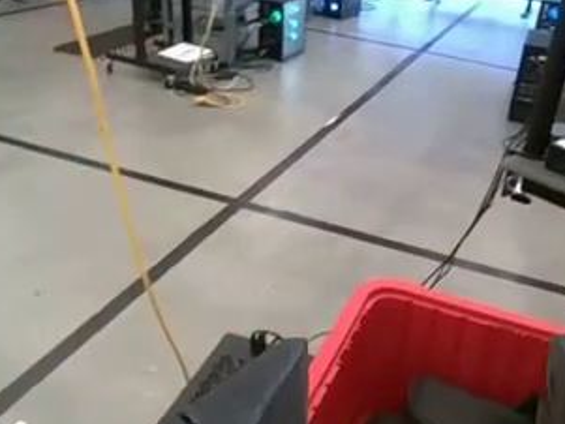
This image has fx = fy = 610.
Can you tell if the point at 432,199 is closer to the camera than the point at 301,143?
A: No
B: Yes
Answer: B
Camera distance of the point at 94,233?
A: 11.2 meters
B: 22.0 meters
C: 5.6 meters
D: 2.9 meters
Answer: D
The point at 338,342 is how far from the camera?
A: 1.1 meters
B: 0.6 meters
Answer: B
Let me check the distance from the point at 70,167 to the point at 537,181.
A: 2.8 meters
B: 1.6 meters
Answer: A
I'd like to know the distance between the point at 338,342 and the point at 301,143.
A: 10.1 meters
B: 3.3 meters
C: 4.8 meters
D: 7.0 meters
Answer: B
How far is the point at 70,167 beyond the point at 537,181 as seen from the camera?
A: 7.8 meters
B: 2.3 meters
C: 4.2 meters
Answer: B
